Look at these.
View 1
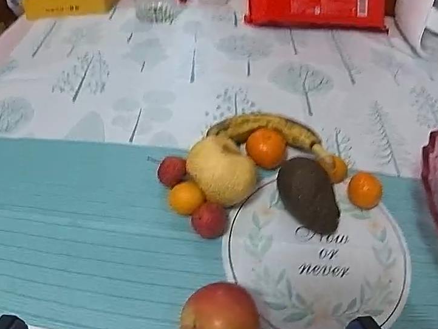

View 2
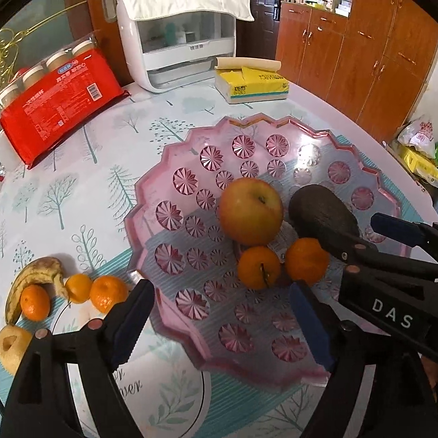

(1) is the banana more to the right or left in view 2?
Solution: Left.
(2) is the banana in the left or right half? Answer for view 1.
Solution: Right.
